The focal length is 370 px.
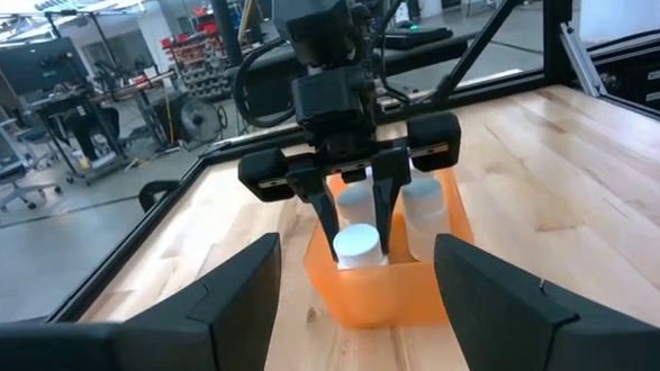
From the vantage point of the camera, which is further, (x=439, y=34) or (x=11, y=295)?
(x=11, y=295)

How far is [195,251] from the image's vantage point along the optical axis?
48.6cm

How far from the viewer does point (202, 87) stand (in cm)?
374.4

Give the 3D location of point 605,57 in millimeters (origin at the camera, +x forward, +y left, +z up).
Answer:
(684, -518, 240)

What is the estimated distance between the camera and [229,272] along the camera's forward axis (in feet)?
0.254

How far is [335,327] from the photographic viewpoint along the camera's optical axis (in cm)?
31.5

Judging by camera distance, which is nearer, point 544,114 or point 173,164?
point 544,114

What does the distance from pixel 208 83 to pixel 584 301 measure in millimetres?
4086

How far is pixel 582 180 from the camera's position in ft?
1.358

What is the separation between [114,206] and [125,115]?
1.225 meters

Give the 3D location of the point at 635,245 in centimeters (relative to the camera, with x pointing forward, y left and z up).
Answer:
(31.3, -26.3, -5.2)

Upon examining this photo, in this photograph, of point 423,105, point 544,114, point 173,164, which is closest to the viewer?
point 544,114

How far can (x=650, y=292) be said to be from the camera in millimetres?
272

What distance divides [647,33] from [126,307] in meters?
0.995

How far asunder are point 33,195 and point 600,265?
4713 mm

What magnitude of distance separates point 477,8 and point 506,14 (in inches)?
137.38

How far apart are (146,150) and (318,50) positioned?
3887 mm

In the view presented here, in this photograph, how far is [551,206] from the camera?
0.387 m

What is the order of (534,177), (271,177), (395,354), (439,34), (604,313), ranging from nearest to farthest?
1. (604,313)
2. (395,354)
3. (271,177)
4. (534,177)
5. (439,34)

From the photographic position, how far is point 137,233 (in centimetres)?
54.9

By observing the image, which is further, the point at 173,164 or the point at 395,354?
the point at 173,164

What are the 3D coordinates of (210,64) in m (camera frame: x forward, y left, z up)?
(3.700, 1.223, 1.238)

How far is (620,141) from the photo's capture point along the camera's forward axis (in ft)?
1.532
